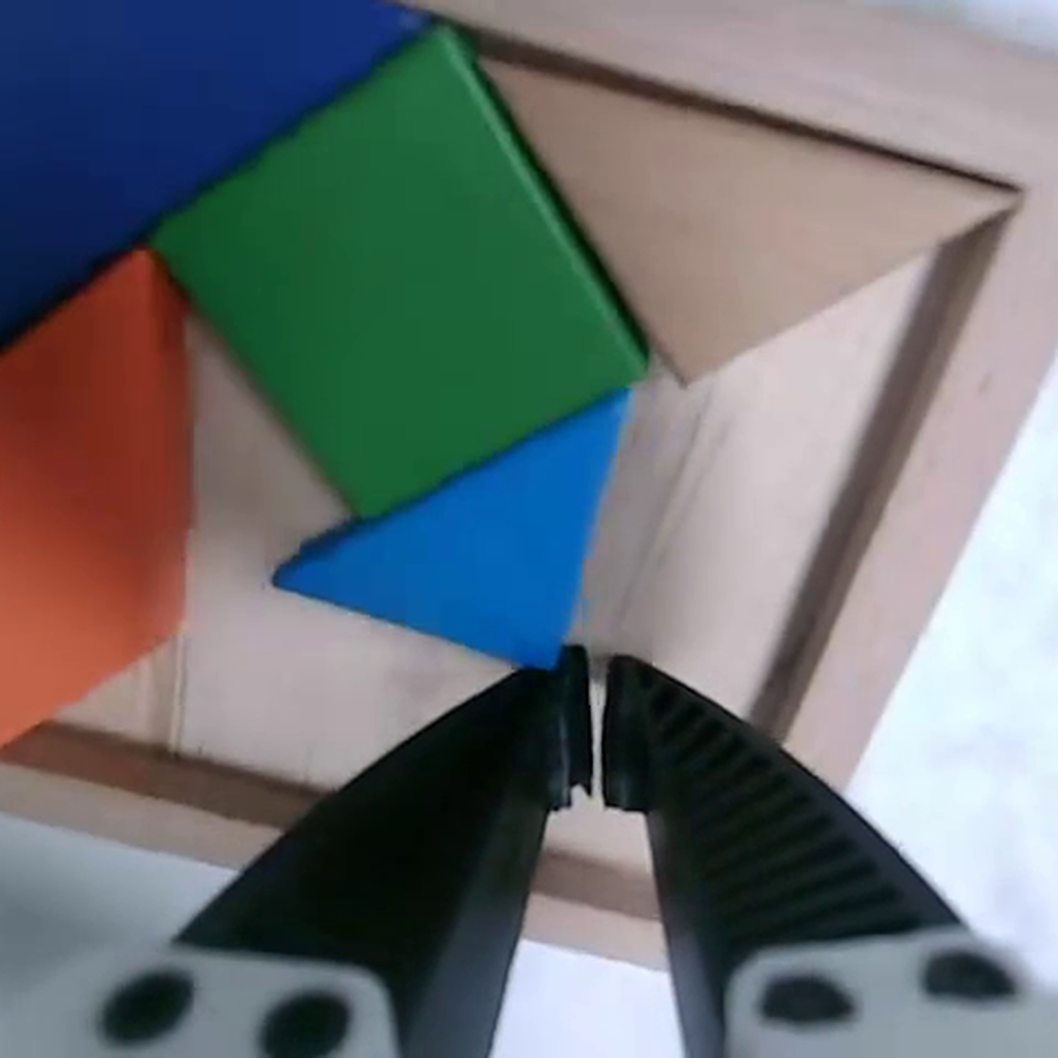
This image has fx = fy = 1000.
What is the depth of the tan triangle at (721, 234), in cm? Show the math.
Physical size ≈ 2.4 cm
Opposite edges: (681, 372), (754, 122)
Size in the image = √((754 - 681)² + (372 - 122)²) = 260 px
Distance from the camera = focal length × physical size / size in the image = 1000 × 2.4 / 260 = 9.2 cm
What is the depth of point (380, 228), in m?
0.10
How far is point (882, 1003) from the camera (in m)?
0.07
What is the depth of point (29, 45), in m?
0.09
